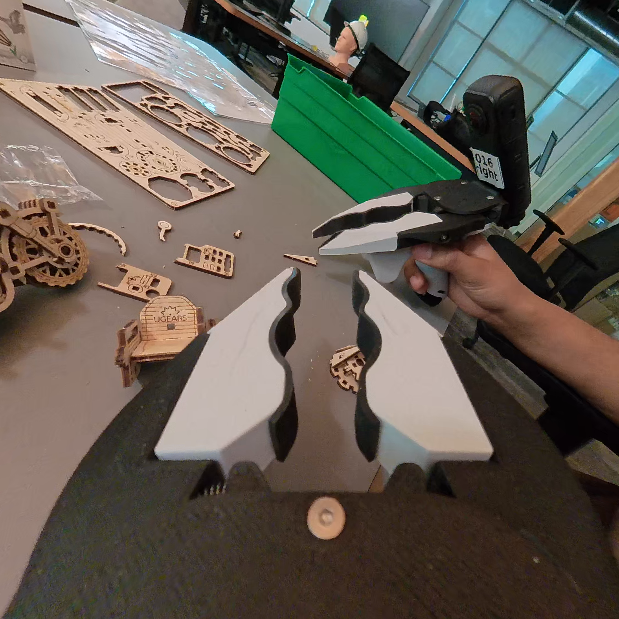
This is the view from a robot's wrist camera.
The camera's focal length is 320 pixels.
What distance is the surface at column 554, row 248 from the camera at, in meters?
2.229
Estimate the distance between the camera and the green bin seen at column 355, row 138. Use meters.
0.437
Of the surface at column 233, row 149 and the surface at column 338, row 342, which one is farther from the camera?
surface at column 233, row 149
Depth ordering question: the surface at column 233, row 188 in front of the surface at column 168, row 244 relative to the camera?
No.
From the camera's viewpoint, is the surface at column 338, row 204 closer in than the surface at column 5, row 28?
No.
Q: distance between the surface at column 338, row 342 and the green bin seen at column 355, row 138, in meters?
0.334
